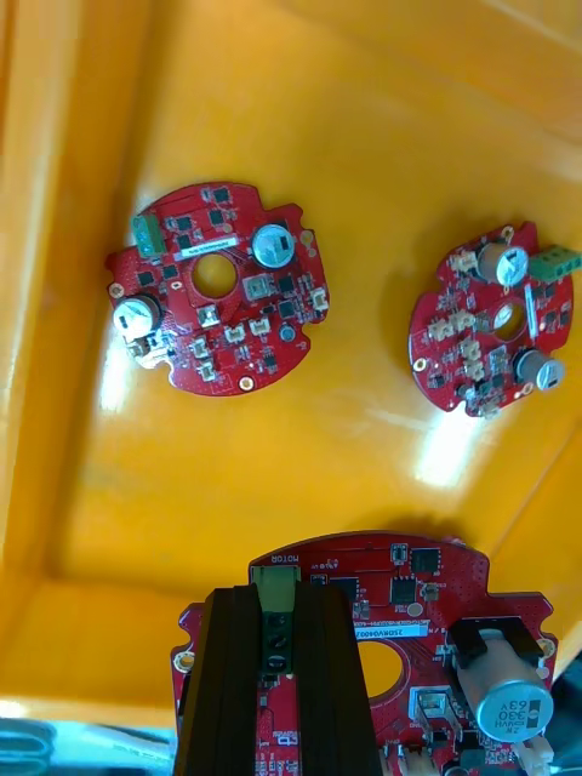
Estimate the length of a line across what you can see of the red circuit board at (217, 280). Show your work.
Actual size ≈ 9.0 cm
Opposite edges: (177, 191), (265, 385)
Size in the image = √((265 - 177)² + (385 - 191)²) = 213 px
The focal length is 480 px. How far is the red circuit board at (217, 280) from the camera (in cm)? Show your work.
Depth = focal length × actual size / size in the image = 480 × 9.0 / 213 = 20.3 cm
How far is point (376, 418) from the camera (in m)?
0.252
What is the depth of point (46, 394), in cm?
17.9
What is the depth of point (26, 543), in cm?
21.5
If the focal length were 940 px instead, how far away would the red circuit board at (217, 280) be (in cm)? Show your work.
Depth = focal length × actual size / size in the image = 940 × 9.0 / 213 = 39.7 cm
